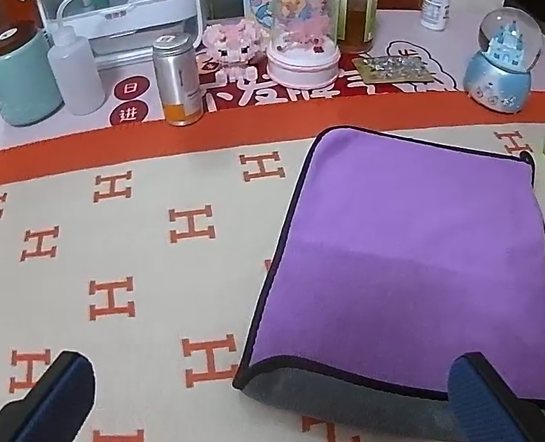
How far is the surface at (416, 175) from where the picture was taken, in mm?
=> 468 mm
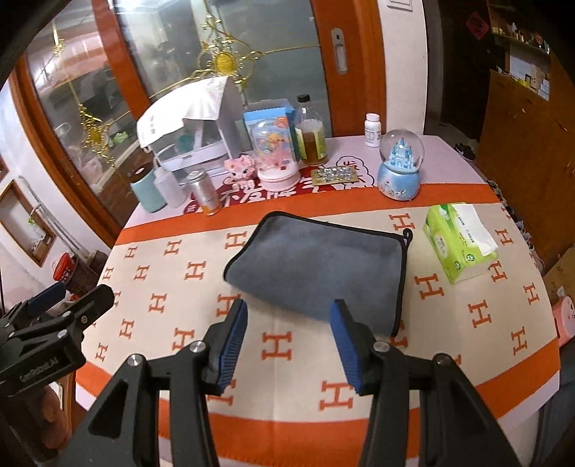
How far is the surface at (230, 97) from where the picture was taken, in mm?
=> 517 mm
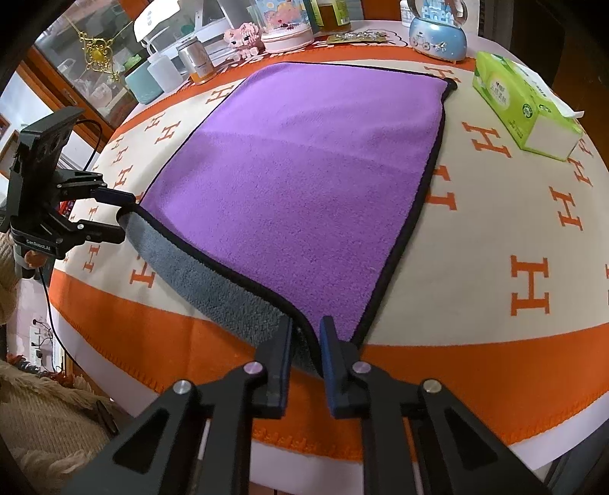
How far is the surface at (248, 264) from where the picture was taken, in mm?
=> 166 mm
